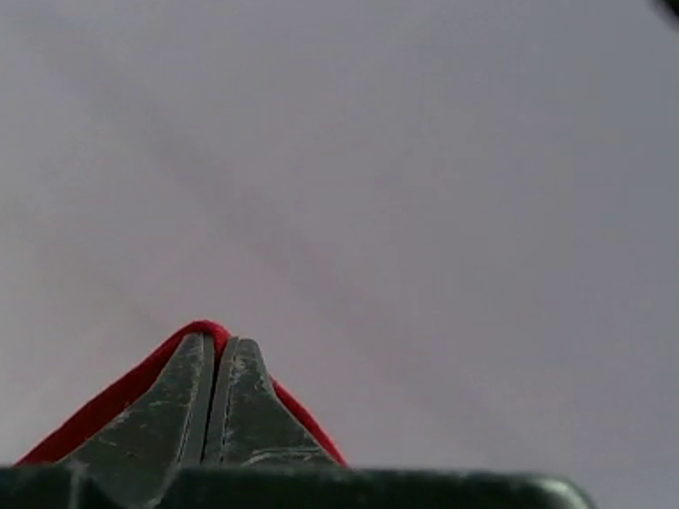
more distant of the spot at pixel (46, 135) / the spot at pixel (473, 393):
The spot at pixel (473, 393).
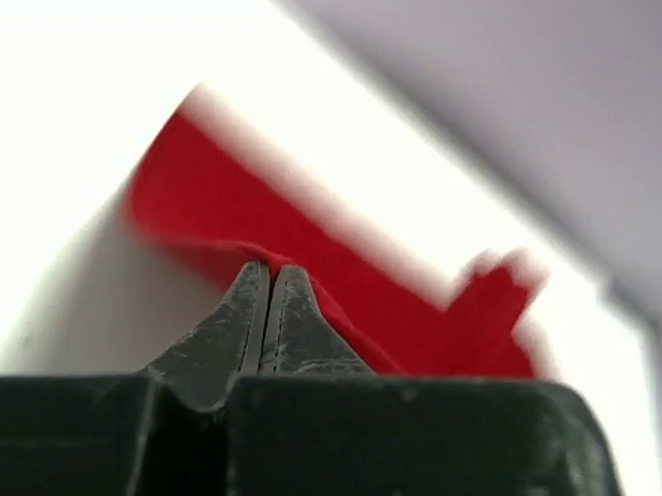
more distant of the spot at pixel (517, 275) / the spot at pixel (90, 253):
The spot at pixel (517, 275).
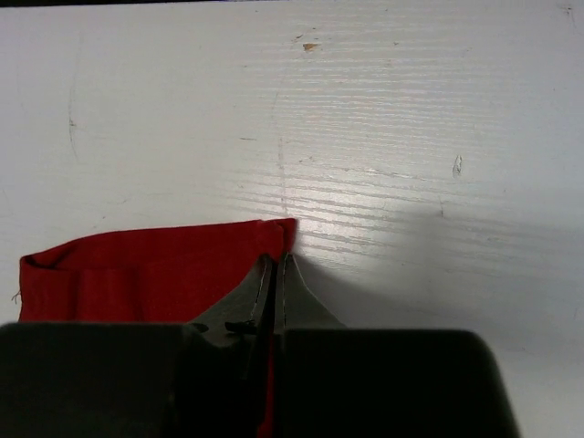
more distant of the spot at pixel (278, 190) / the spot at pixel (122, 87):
The spot at pixel (122, 87).
